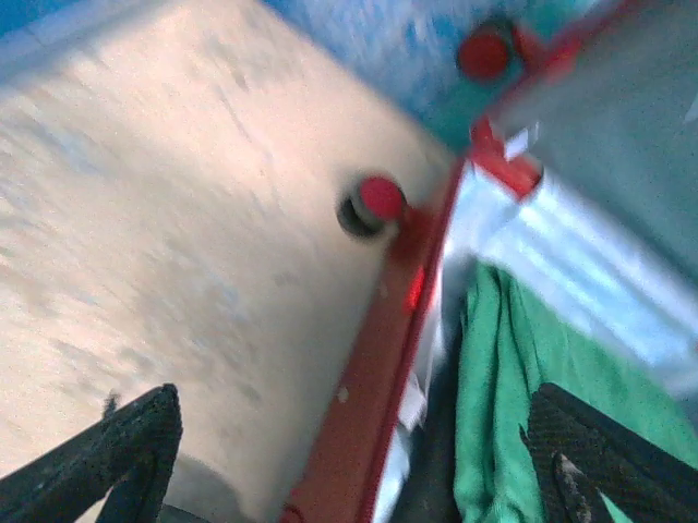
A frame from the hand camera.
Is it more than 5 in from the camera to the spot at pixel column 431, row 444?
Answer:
yes
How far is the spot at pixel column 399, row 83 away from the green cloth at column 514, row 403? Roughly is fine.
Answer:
They're about 44 cm apart.
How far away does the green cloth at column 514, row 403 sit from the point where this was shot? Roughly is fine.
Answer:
Roughly 31 cm.
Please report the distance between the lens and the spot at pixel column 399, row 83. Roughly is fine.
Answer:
I'd say 58 cm.
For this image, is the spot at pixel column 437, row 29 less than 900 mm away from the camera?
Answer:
yes
